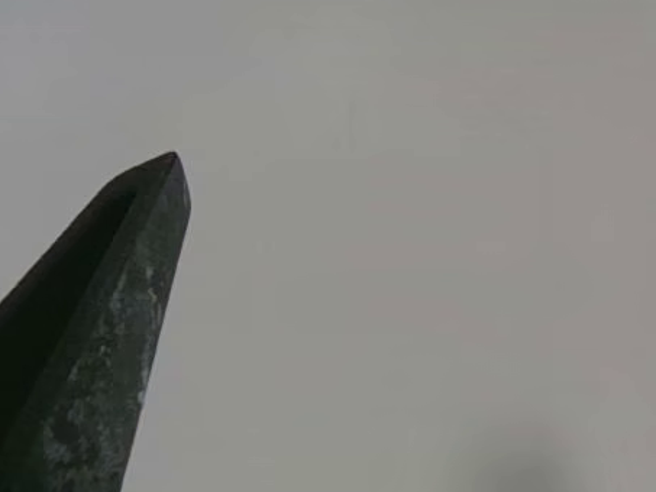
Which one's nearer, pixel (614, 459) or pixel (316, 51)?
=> Pixel (614, 459).
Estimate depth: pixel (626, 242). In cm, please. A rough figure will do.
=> 24 cm.
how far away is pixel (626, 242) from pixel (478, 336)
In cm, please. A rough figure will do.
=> 5 cm.
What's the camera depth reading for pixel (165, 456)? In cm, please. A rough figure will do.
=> 22 cm.
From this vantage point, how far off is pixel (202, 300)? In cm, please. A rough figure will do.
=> 25 cm.
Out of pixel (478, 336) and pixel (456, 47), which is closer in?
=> Pixel (478, 336).
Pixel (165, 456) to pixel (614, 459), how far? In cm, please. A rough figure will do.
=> 10 cm.
